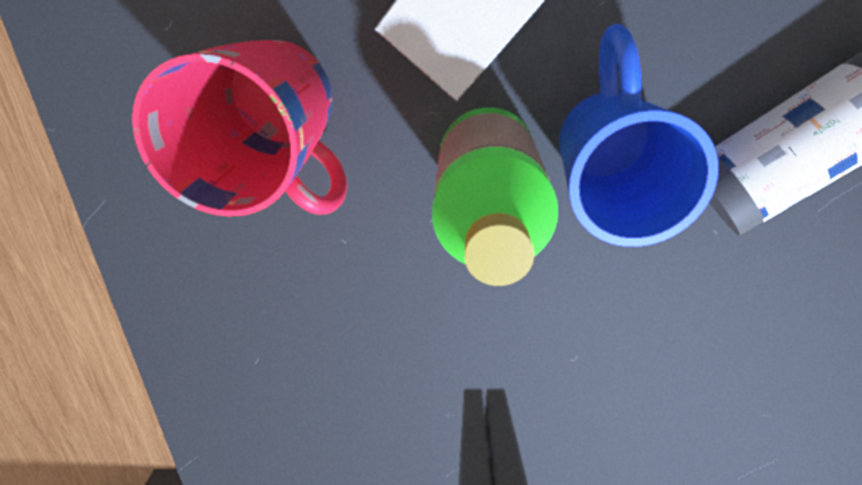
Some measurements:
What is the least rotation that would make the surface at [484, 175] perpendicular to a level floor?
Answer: 34°
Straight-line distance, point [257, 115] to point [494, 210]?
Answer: 0.19 meters
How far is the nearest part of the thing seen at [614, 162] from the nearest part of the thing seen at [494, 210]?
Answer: 0.01 meters
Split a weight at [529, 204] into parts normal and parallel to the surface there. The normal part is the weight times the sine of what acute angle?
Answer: 34°
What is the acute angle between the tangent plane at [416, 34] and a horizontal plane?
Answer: 0°
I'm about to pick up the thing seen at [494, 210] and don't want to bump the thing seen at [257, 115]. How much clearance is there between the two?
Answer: 0.05 meters
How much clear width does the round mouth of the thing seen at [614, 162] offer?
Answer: 0.06 meters
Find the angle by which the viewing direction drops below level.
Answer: 63°
